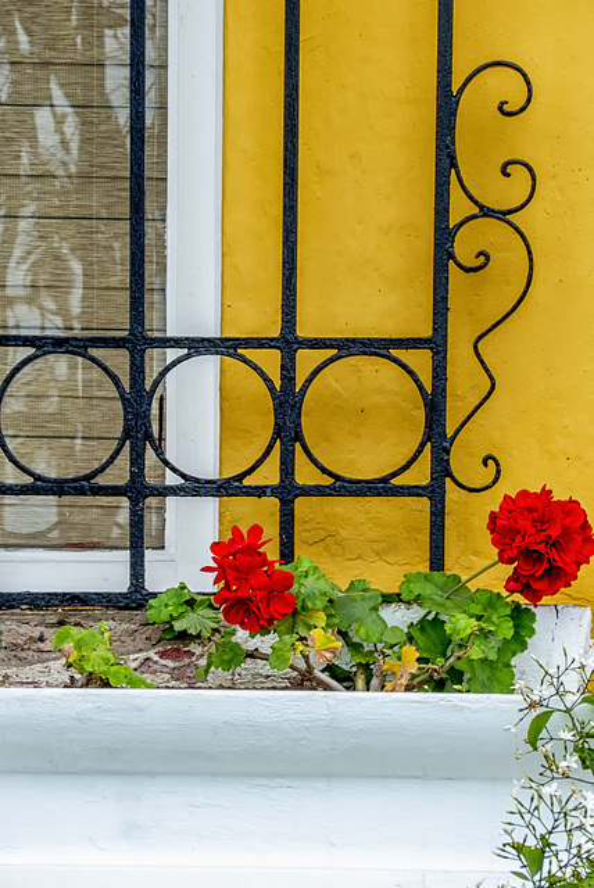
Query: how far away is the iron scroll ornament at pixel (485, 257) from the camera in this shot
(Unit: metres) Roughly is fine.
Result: The depth is 1.3 metres.
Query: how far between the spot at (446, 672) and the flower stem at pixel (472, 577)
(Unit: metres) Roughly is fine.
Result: Estimated: 0.1 metres.
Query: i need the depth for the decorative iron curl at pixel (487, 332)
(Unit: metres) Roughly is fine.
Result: The depth is 1.3 metres.
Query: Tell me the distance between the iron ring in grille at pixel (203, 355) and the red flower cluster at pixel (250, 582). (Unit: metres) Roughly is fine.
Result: Somewhere around 0.3 metres.
